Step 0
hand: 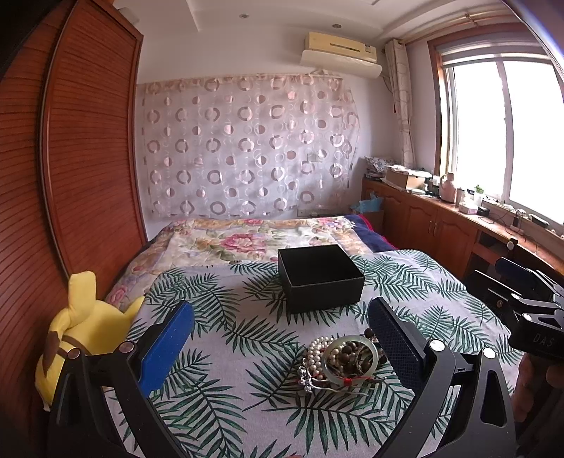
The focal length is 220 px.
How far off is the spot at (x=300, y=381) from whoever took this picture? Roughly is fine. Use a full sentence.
The estimated depth of the spot at (x=300, y=381) from the camera is 211mm.
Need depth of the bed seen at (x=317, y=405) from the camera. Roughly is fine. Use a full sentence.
In this image, the depth of the bed seen at (x=317, y=405) is roughly 194mm.
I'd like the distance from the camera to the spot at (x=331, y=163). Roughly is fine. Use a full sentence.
The distance between the lens and the spot at (x=331, y=163) is 2146mm.
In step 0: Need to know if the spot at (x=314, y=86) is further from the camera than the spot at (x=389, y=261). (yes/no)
Yes.
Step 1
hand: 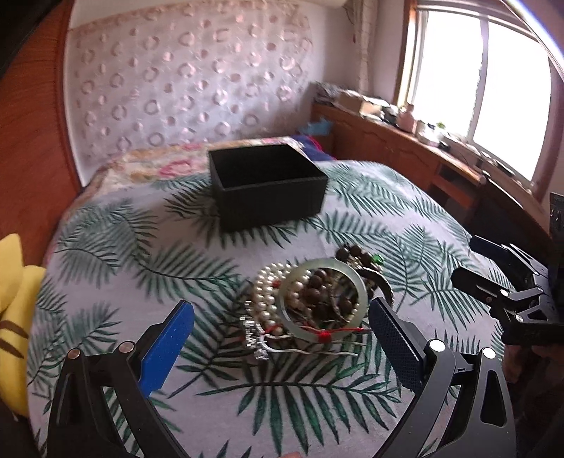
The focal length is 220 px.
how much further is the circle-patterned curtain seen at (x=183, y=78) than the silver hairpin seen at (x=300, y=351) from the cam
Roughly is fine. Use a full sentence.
The front-to-back separation from the silver hairpin seen at (x=300, y=351) back to the circle-patterned curtain seen at (x=183, y=78) is 1209mm.
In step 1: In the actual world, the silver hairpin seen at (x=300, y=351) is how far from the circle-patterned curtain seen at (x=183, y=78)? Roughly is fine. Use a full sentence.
Taking depth into account, the silver hairpin seen at (x=300, y=351) and the circle-patterned curtain seen at (x=183, y=78) are 2103mm apart.
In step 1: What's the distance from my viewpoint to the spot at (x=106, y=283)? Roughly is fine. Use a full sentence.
The camera is separated from the spot at (x=106, y=283) by 171mm.
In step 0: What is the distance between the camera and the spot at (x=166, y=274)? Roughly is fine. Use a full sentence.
The estimated depth of the spot at (x=166, y=274) from the camera is 436mm.
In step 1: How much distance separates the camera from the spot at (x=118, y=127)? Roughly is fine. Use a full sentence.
The spot at (x=118, y=127) is at a depth of 1348mm.
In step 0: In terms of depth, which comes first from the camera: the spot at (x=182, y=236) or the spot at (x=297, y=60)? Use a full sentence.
Of the spot at (x=182, y=236) and the spot at (x=297, y=60), the shallower in depth is the spot at (x=182, y=236).
